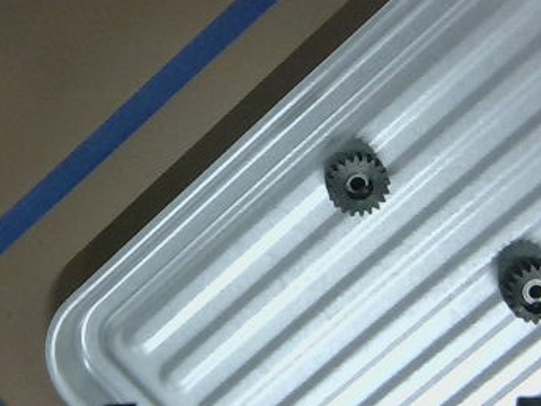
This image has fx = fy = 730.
The distance between the lens and pixel (x=358, y=129) is 25.5 cm.
The vector from pixel (x=245, y=49) to pixel (x=71, y=63) has a length of 6.2 cm.
The distance separating pixel (x=493, y=240) and pixel (x=493, y=286) is roughly 1.7 cm.
Pixel (x=493, y=240) is at a depth of 26.0 cm.
Pixel (x=358, y=129) lies at a distance from pixel (x=49, y=347) of about 13.5 cm.
